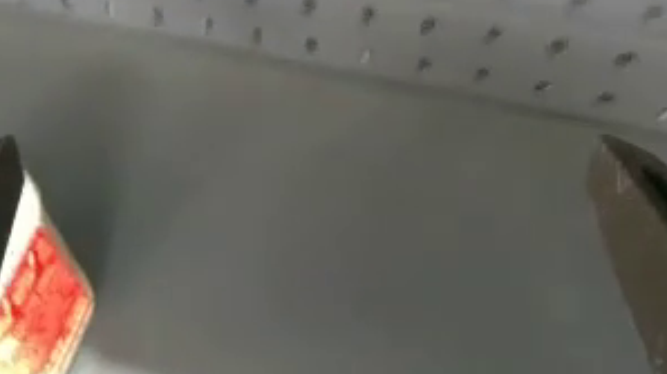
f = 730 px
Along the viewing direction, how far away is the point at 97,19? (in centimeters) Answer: 36.7 centimeters
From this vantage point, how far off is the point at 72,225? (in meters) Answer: 0.306 meters
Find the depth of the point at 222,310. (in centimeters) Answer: 28.5 centimeters
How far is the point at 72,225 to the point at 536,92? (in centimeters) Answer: 20.6 centimeters
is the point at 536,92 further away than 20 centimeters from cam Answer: yep
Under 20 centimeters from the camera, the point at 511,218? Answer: nope
